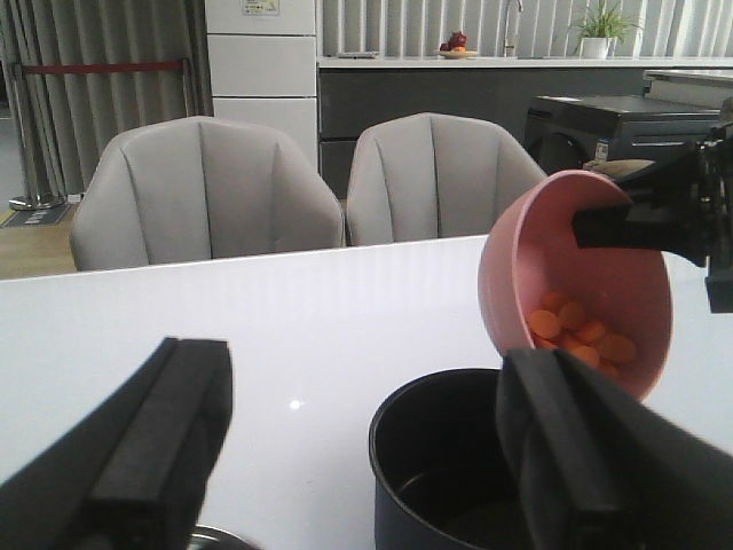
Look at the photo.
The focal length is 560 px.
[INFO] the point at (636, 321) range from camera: 341 mm
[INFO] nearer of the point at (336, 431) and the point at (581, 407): The point at (581, 407)
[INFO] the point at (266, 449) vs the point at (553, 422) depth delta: 386 mm
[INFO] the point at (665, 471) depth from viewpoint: 68 mm
